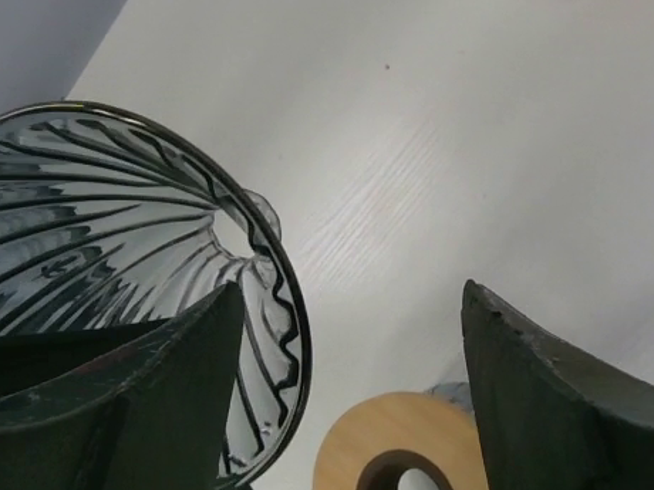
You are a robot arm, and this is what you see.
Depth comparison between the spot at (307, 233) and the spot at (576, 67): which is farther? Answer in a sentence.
The spot at (307, 233) is further away.
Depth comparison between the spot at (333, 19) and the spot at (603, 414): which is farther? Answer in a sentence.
The spot at (333, 19) is further away.
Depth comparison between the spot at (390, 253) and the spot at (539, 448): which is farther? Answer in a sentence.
The spot at (390, 253) is further away.
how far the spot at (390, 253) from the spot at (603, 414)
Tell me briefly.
roughly 36.6 cm
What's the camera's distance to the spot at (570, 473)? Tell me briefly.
7.5 cm.
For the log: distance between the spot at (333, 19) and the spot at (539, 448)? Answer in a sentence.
The distance is about 45.0 cm.
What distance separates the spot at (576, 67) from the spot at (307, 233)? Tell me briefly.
Straight line: 24.4 cm.
